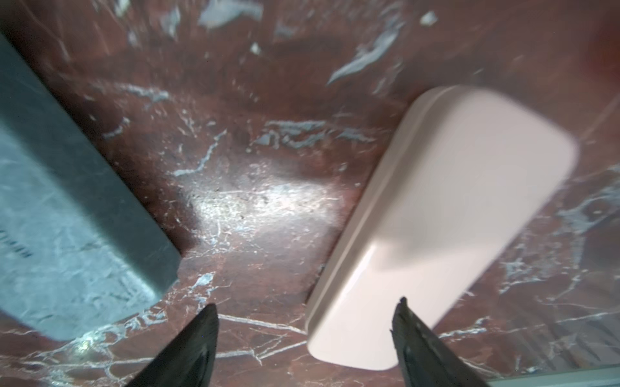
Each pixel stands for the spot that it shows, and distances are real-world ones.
The estimated distance from point (282, 135) to point (525, 66) is 122 mm.
Out of point (253, 263) and point (282, 135), the one further from the camera is point (253, 263).
Of point (424, 211) and point (256, 201), the lower depth value goes to point (424, 211).
The image puts point (525, 66) at a depth of 105 mm.
